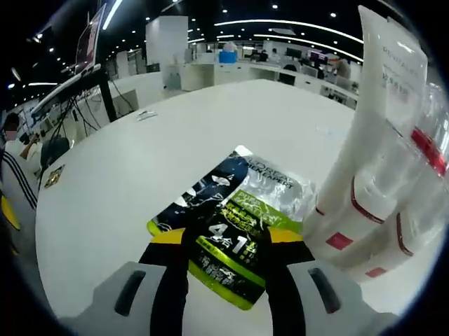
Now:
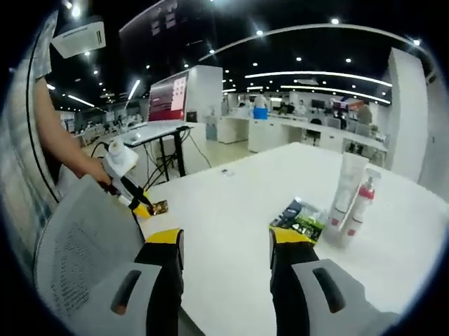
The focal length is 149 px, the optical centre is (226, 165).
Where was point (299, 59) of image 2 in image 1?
[275, 6]
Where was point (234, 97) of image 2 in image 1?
[203, 47]
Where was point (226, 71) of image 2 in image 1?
[193, 20]
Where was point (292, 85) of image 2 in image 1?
[266, 33]
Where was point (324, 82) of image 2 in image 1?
[302, 34]
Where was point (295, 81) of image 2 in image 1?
[269, 30]
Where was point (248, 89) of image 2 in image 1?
[218, 37]
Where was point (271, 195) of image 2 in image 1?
[191, 144]
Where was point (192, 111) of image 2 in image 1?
[155, 63]
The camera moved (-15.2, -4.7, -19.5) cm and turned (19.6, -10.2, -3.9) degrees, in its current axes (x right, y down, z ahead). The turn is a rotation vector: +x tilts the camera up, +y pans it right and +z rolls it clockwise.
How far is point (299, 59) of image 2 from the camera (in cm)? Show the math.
In image 1: (275, 6)
Lens distortion: too large to triangulate
Estimated depth ≈ 322.6 cm
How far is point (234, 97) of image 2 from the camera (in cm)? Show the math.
In image 1: (203, 47)
Lens distortion: too large to triangulate
Estimated depth ≈ 536.7 cm
